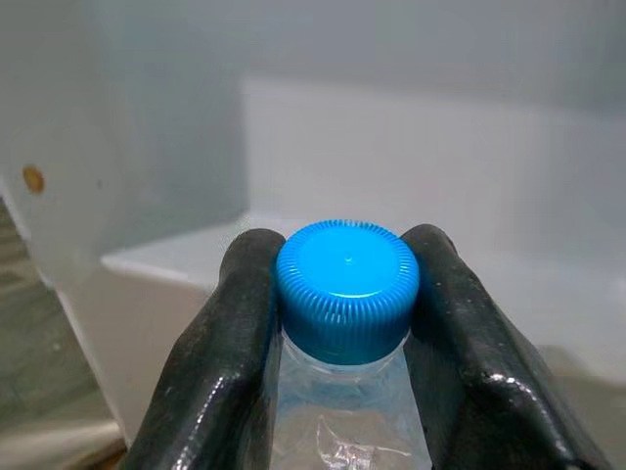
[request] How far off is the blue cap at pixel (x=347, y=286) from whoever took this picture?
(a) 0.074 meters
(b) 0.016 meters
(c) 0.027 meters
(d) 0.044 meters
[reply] a
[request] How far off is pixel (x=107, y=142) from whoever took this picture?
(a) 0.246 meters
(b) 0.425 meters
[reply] a
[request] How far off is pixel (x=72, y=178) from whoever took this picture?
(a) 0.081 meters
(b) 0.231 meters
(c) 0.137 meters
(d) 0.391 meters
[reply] b
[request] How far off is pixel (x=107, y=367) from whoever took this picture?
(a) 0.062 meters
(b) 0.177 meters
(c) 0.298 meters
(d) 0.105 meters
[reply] c
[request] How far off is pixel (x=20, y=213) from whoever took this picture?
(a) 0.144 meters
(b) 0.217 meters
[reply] b
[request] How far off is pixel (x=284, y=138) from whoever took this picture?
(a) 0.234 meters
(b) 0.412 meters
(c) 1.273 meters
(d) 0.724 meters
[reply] a
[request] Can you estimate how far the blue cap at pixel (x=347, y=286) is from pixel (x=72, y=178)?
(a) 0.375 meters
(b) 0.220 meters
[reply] b
